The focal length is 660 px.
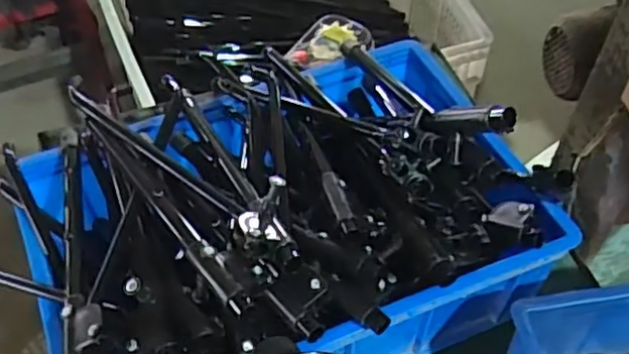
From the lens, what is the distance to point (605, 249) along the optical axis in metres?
1.198

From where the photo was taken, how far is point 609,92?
1.073 m

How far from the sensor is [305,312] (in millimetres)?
532

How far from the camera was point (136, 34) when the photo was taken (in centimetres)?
203.7

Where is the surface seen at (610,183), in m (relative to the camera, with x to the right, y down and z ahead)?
(0.498, 0.012, 1.109)

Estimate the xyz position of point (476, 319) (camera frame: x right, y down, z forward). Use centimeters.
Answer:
(18.7, 16.5, 75.0)

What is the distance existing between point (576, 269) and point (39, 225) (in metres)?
0.624

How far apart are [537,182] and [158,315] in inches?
15.50

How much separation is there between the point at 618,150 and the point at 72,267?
867 mm

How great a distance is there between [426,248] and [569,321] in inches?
7.37

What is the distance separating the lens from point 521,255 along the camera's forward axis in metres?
0.660

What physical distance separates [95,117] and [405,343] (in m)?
0.401

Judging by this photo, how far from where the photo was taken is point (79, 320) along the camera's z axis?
1.795ft

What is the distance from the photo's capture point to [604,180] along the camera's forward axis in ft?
3.681

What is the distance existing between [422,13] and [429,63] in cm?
83.7

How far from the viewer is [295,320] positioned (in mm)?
529

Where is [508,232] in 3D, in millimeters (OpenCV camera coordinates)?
(200, 58, 675)

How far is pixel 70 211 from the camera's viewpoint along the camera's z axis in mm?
660
